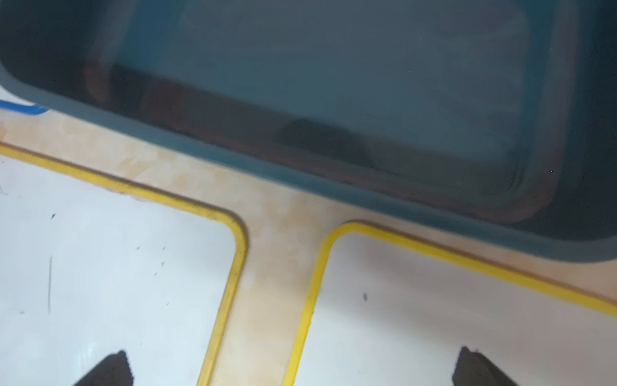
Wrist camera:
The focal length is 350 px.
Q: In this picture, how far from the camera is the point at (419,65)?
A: 23.9 cm
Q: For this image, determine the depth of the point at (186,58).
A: 25.0 cm
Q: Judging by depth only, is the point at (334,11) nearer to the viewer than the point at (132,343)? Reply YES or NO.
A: NO
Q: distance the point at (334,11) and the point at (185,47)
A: 11.4 cm
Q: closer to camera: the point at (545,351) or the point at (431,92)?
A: the point at (545,351)
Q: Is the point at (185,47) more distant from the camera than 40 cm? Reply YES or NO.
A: NO
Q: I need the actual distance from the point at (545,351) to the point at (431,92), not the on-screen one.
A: 15.5 cm
